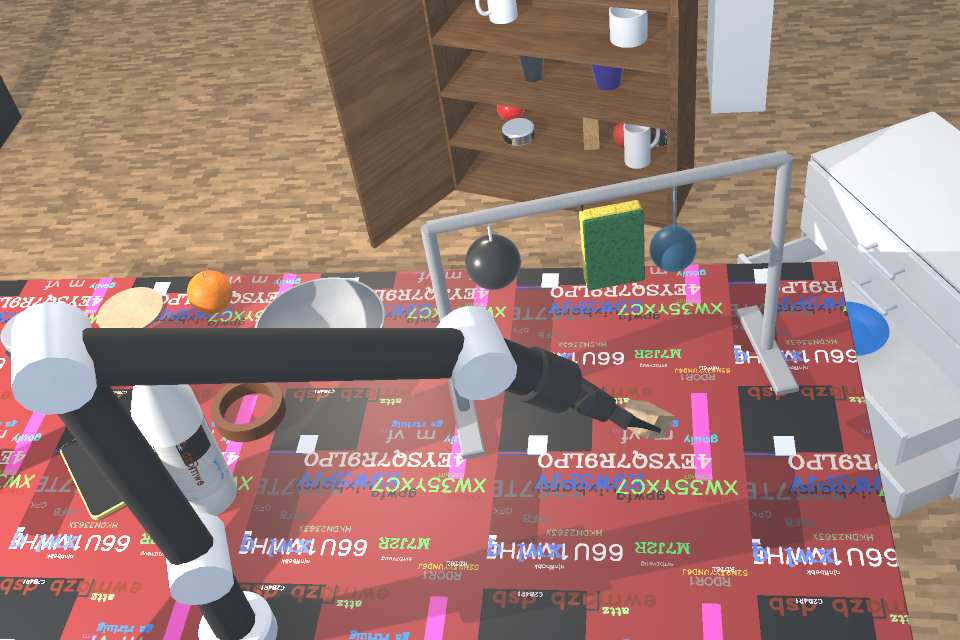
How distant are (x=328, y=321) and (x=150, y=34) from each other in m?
2.637

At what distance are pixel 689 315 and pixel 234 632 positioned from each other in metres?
0.756

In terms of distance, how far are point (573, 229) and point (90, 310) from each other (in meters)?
1.414

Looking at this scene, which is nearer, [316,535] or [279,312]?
[316,535]

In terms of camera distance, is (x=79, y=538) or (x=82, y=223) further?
(x=82, y=223)

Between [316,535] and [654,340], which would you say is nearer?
[316,535]

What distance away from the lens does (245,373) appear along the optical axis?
3.118 ft

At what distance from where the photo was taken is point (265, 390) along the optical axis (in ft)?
4.959

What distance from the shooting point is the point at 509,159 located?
9.904 feet

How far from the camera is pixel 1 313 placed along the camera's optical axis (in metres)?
1.718

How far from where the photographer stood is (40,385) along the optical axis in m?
0.869

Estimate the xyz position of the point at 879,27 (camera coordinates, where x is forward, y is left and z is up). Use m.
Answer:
(3.287, -1.234, 0.904)

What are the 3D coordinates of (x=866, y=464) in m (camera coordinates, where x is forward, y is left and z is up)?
(1.313, -0.477, -0.178)

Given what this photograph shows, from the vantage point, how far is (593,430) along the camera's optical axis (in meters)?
1.402

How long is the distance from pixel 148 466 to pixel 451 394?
541mm

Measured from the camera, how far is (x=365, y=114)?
8.499ft

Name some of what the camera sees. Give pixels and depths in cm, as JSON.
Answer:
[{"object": "coaster", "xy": [131, 309], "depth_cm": 167.9}, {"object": "sponge", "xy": [613, 245], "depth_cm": 125.1}]

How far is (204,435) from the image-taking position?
4.275 ft
